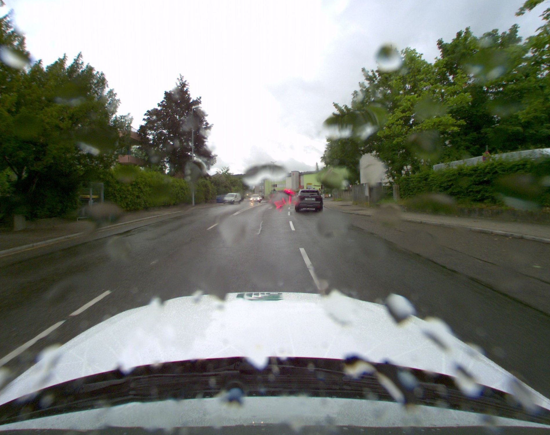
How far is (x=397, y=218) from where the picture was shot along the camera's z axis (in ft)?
43.7

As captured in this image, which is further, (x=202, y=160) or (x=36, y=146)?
(x=202, y=160)

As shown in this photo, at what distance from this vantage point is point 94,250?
771 cm

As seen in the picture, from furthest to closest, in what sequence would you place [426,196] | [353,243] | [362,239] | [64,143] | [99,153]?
[426,196] → [99,153] → [64,143] → [362,239] → [353,243]

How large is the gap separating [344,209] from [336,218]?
5423 mm

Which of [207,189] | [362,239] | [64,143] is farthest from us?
[207,189]

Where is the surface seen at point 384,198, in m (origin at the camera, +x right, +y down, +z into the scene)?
(6.87, -1.28, 18.45)

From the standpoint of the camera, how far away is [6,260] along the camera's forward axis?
9.85ft

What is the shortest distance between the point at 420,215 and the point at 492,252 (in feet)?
23.1

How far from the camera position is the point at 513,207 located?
10.9 m

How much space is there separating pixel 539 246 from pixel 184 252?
8.29 metres

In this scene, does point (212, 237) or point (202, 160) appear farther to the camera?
point (202, 160)

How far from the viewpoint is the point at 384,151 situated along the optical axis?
2261 cm

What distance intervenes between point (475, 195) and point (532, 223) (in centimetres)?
317

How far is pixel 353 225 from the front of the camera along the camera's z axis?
1201 cm

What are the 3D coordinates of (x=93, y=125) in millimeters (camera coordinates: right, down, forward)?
(-6932, -3445, 9892)

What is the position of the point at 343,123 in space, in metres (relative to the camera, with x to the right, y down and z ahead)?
(6.21, -8.59, 25.55)

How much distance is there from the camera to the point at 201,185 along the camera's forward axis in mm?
36388

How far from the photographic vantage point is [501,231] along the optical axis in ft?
28.8

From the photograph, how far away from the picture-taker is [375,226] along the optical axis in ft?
37.1

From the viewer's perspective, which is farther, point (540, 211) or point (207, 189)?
point (207, 189)

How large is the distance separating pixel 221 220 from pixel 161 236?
449cm

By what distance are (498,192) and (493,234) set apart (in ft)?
12.4
